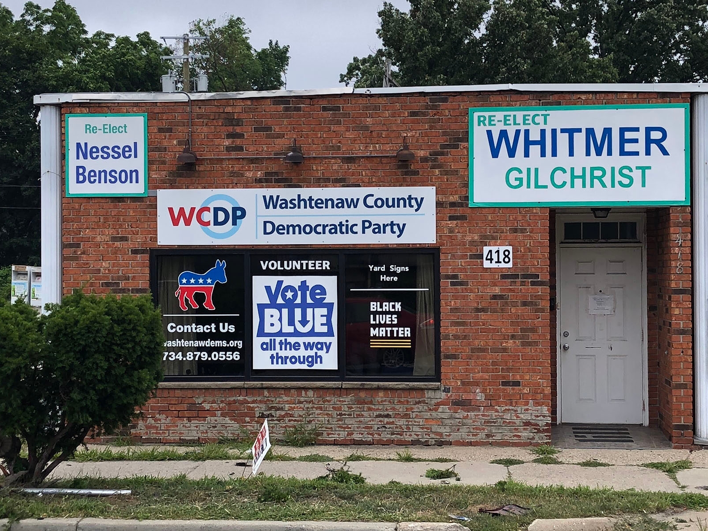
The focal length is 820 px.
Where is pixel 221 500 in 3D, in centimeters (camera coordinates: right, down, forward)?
(-109, 193, 676)

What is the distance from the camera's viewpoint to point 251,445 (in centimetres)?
896

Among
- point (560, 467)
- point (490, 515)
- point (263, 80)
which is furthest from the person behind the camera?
point (263, 80)

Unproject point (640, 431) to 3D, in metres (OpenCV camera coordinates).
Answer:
(3.36, 1.95, 9.58)

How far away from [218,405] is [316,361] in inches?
47.3

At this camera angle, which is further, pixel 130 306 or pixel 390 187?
pixel 390 187

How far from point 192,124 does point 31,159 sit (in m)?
32.5

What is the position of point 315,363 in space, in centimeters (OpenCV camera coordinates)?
(-43, 109, 918)

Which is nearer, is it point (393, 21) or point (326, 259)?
point (326, 259)

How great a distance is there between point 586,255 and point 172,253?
495cm

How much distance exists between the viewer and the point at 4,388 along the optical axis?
6636 millimetres

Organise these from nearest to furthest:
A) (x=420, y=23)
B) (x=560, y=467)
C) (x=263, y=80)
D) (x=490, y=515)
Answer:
(x=490, y=515)
(x=560, y=467)
(x=420, y=23)
(x=263, y=80)

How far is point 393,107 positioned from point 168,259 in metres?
3.05

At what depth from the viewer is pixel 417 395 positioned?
9013mm

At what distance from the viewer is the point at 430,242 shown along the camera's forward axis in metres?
9.00

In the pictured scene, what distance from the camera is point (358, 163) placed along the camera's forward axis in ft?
29.8

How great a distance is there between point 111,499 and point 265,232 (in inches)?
136

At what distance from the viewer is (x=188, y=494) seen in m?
6.96

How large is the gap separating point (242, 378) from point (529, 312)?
3272mm

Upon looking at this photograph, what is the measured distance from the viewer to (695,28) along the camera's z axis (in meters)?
33.4

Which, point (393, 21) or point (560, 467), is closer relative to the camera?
point (560, 467)

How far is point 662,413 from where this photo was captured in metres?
9.50

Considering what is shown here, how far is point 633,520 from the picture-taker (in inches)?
247
